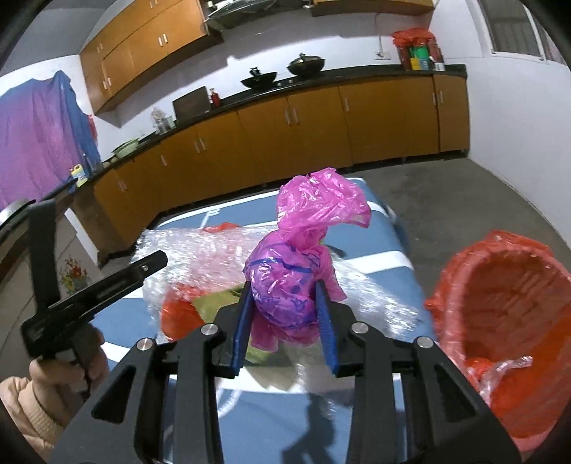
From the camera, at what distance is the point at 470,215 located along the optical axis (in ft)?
2.982

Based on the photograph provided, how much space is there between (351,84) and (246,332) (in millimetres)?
1659

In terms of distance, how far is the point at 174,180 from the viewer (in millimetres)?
1773

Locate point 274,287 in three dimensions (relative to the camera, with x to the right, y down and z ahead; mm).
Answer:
(-5, 27, 104)

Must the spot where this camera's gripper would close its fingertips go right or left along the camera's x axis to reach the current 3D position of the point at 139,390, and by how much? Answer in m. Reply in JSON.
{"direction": "left", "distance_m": 0.044}

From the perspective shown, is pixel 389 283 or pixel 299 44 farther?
pixel 299 44

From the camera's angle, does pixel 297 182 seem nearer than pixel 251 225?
Yes

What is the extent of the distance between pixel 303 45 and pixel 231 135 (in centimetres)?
114.1

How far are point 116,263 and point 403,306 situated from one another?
7.165 ft

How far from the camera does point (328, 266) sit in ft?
0.418

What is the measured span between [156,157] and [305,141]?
4.299 ft

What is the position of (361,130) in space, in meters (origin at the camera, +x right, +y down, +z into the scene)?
(0.563, -0.753, 1.437)

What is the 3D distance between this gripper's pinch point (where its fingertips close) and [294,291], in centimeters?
2.6

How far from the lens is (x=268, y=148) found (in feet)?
5.201

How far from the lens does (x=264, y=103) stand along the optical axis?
1386mm

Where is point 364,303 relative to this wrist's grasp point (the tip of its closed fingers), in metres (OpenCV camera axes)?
(0.079, 0.035, 0.073)

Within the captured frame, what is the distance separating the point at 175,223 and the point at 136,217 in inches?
61.55

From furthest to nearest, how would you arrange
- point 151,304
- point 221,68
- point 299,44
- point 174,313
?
point 221,68
point 299,44
point 151,304
point 174,313

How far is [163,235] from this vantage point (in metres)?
0.248

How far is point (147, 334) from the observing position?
0.813 ft

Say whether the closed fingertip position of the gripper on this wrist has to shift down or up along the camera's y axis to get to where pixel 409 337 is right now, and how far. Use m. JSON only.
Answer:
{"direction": "down", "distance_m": 0.063}

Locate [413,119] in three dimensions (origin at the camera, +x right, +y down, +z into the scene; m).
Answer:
(0.982, -0.867, 1.319)

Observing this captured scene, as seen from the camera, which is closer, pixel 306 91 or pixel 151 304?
pixel 151 304

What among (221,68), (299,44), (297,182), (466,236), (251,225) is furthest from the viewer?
(221,68)

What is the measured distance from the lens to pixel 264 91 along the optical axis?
136.9cm

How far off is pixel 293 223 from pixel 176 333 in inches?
7.01

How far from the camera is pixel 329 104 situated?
1353 millimetres
